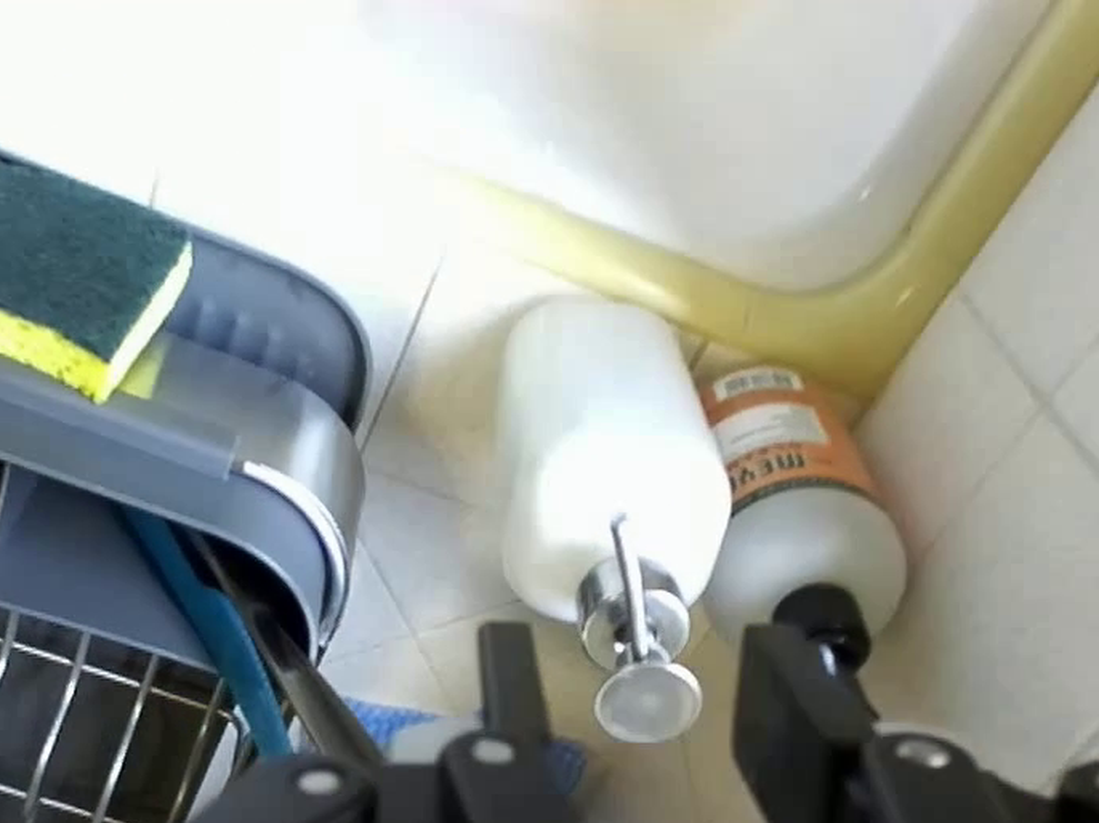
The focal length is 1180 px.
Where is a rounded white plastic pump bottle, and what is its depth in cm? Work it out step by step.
Position in the image: (611, 474)
Endpoints: (502, 519), (726, 519)
Apparent span = 726 - 502 = 224 px
Actual span ≈ 6.9 cm
Depth = focal length × actual span / apparent span = 1180 × 6.9 / 224 = 36.3 cm
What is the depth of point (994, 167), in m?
0.424
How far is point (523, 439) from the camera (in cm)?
37.7
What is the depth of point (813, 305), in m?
0.461
